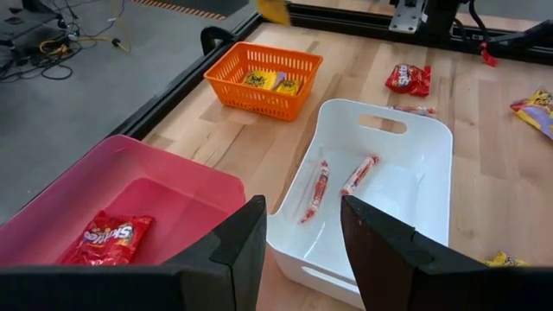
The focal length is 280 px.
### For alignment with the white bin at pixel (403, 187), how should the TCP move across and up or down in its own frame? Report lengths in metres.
0.138 to the right / 0.091 down

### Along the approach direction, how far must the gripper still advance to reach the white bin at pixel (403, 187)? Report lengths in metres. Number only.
0.205

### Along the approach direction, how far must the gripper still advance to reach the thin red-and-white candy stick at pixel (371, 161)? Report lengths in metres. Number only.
0.232

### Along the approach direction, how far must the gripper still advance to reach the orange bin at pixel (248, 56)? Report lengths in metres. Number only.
0.417

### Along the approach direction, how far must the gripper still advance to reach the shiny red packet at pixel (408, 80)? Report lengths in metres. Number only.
0.366

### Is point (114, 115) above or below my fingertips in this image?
Above

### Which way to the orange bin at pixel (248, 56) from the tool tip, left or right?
left

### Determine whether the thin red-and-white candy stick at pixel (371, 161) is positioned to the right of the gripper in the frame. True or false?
True

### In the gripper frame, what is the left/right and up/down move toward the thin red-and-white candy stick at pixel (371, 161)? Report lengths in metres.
0.105 to the right / 0.068 down

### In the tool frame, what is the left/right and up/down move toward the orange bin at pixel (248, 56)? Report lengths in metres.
0.064 to the left / 0.056 up

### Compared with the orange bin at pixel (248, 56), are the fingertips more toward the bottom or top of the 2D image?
Bottom

